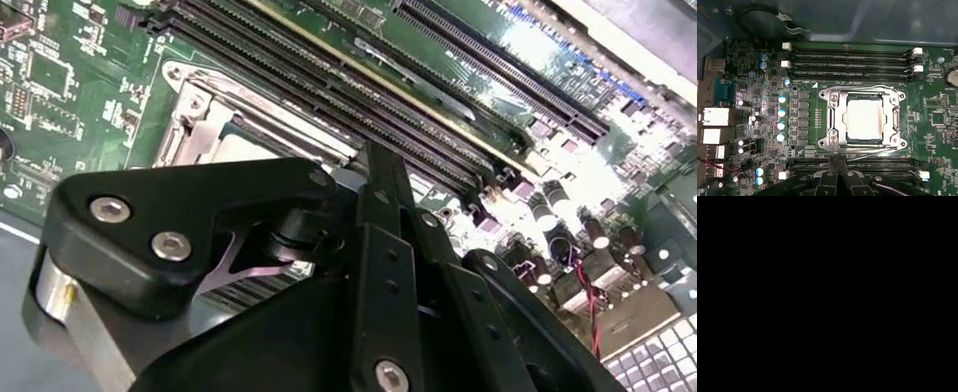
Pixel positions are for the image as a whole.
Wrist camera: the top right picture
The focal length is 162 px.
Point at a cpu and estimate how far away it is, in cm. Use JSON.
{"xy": [866, 119], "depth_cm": 18.1}
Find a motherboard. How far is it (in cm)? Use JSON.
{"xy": [766, 77], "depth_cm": 18.7}
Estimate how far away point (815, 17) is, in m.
0.154
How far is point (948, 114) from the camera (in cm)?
19.5
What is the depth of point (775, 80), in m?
0.186
